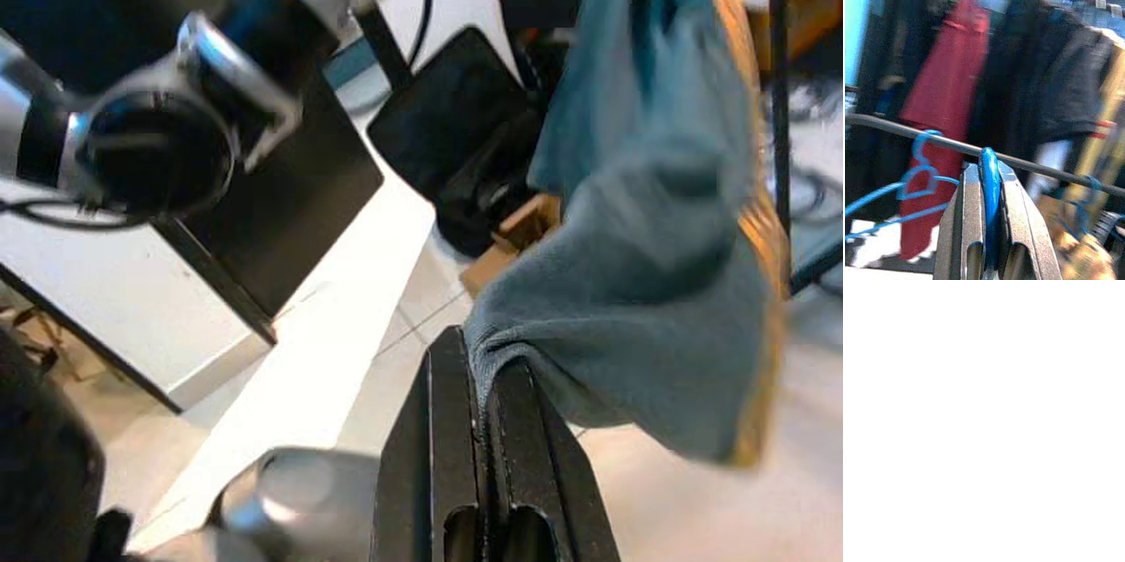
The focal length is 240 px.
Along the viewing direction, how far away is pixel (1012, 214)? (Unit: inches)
3.0 inches
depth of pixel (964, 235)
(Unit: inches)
2.7 inches
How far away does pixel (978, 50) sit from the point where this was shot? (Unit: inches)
24.2 inches
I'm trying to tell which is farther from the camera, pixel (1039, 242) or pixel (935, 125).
Pixel (935, 125)
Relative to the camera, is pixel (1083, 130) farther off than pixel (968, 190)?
Yes
